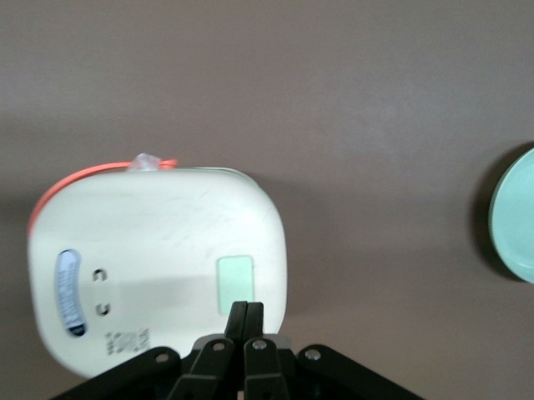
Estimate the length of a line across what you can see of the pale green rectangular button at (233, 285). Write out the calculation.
True size ≈ 2.5 cm
Endpoints: (217, 286), (253, 284)
Apparent size = √((253 - 217)² + (286 - 284)²) = 36 px
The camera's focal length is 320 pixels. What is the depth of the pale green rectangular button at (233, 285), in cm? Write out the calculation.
Distance = focal length × true size / apparent size = 320 × 2.5 / 36 = 22.2 cm
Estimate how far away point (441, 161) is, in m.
0.414
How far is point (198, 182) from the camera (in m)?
0.222
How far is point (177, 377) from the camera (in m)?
0.084
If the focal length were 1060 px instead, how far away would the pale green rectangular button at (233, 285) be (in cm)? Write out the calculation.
Distance = focal length × true size / apparent size = 1060 × 2.5 / 36 = 73.6 cm
